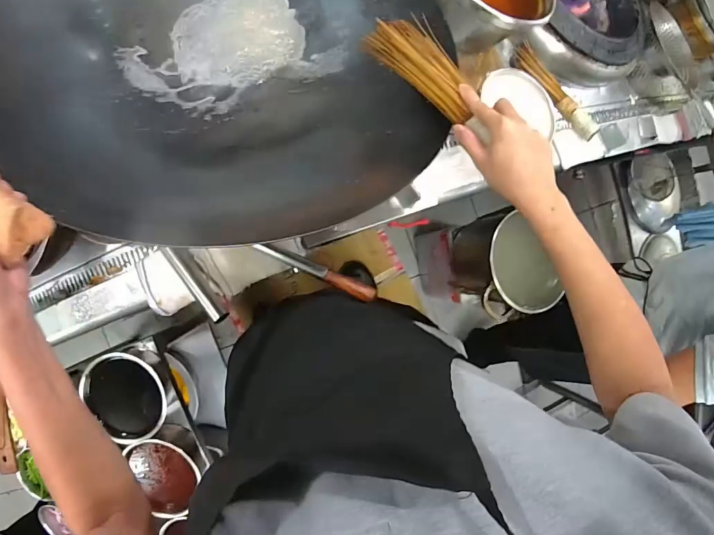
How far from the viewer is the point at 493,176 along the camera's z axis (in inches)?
17.33

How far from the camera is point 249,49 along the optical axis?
0.638 meters

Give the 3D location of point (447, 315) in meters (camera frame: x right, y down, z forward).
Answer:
(0.350, 0.177, 1.609)

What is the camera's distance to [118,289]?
70.1 centimetres

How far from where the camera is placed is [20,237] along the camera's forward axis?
0.735 feet

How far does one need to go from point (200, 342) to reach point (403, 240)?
2.680 ft

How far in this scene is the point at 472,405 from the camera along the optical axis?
0.934 feet

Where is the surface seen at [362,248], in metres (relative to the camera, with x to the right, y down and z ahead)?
(0.020, -0.070, 1.554)

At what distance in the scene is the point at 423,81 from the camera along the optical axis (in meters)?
0.507

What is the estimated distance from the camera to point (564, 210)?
412 millimetres

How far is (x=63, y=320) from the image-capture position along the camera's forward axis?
0.669 m

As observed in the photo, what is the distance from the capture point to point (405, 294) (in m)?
1.564

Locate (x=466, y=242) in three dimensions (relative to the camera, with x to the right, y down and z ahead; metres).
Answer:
(0.294, -0.069, 1.115)
